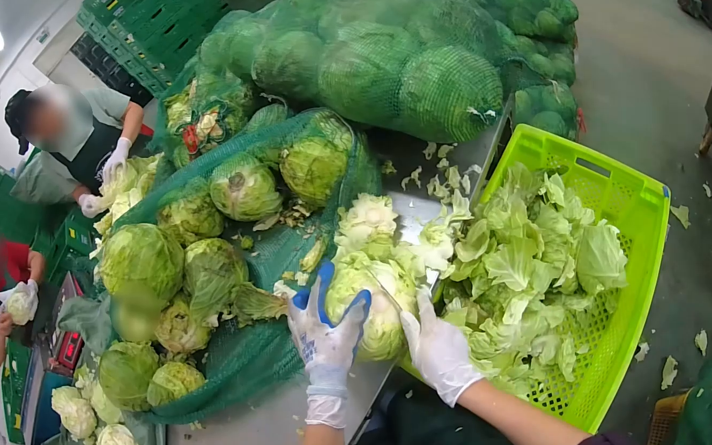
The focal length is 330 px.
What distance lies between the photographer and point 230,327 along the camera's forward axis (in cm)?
61.8

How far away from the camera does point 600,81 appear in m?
1.35

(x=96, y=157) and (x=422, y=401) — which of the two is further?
(x=96, y=157)

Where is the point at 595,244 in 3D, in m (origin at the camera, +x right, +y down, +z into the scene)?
(0.427, 0.027, 0.473)

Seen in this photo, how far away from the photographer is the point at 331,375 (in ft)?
1.17

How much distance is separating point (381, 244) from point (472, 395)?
0.27 metres

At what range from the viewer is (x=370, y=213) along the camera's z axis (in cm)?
58.2

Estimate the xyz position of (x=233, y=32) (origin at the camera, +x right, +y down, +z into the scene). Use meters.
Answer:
(-0.297, -0.478, 0.676)

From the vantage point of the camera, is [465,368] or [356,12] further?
[356,12]

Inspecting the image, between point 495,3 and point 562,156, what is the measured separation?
3.709 ft

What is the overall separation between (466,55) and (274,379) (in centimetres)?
61.3

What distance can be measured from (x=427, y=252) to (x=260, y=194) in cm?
34.8

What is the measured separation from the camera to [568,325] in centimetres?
60.5

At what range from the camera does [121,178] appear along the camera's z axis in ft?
3.08

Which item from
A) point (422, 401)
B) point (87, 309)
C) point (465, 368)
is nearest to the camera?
point (465, 368)

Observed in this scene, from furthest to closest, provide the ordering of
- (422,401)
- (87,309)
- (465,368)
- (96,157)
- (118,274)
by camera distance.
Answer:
(96,157) → (87,309) → (422,401) → (118,274) → (465,368)

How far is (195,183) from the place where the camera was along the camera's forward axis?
679mm

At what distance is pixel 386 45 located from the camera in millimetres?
449

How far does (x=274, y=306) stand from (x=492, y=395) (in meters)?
0.40

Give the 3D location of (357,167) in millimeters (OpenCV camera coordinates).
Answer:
(3, -97, 573)

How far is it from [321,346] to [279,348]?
21.0 centimetres

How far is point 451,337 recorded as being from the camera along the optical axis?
1.252ft

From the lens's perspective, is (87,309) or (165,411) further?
(87,309)
